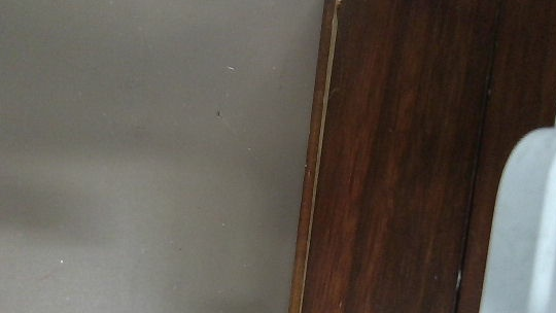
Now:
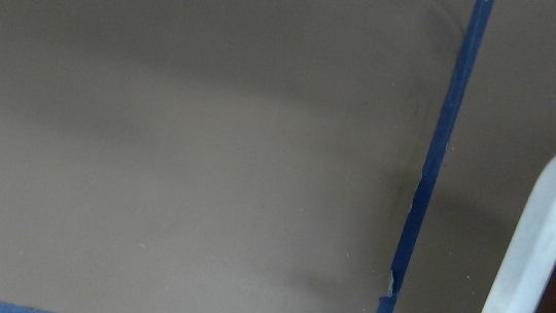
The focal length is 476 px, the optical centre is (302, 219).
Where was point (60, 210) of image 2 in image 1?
out of view
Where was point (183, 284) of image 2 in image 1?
out of view
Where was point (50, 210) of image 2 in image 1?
out of view
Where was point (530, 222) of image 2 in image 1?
moved
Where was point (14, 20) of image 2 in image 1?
out of view
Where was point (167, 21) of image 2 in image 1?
out of view
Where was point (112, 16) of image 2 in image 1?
out of view
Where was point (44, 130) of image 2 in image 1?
out of view
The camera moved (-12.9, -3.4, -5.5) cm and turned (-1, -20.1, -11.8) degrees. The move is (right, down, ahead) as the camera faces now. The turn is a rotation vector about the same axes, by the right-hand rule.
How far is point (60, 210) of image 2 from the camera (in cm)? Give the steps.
Same point in image 1: out of view, so can't triangulate
Estimated depth ≈ 24.5 cm
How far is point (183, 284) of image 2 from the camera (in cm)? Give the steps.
Same point in image 1: out of view, so can't triangulate
Estimated depth ≈ 26.2 cm
